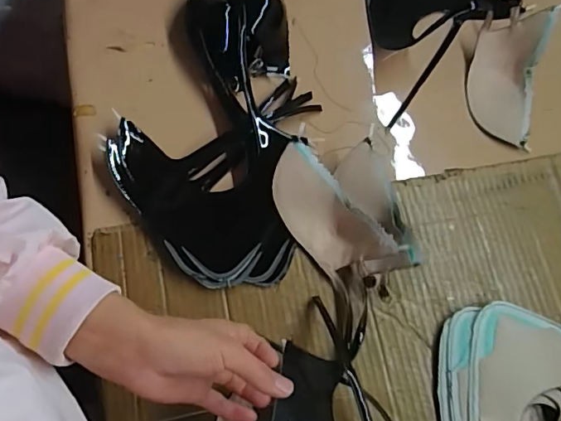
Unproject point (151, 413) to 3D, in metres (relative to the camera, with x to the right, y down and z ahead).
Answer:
(-0.127, 0.199, 0.473)

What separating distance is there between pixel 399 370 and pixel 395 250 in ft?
0.428

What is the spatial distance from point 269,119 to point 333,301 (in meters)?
0.214

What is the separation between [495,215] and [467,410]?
0.214m

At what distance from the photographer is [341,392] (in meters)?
0.496

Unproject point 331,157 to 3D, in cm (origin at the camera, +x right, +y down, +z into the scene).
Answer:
(5.9, -6.3, 58.4)

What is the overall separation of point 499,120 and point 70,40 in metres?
0.536

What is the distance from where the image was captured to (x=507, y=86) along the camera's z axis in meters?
0.605

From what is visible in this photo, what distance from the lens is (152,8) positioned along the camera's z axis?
61.3 cm

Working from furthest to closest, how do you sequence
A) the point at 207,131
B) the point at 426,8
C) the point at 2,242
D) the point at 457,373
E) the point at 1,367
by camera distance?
1. the point at 426,8
2. the point at 207,131
3. the point at 457,373
4. the point at 2,242
5. the point at 1,367

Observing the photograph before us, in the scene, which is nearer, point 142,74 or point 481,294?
point 481,294

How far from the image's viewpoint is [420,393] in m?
0.502

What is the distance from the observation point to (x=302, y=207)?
0.527 meters

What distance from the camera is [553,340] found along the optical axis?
1.640 ft

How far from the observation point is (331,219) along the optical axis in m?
0.528

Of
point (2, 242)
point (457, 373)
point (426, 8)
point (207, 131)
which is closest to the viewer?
point (2, 242)

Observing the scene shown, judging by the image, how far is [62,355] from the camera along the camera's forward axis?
32.7cm

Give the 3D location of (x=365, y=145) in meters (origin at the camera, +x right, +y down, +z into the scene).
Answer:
(0.090, -0.070, 0.531)

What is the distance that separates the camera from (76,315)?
32.4 cm

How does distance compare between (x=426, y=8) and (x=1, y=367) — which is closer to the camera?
(x=1, y=367)

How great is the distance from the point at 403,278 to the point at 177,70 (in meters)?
0.362

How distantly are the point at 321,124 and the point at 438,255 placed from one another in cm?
20.0
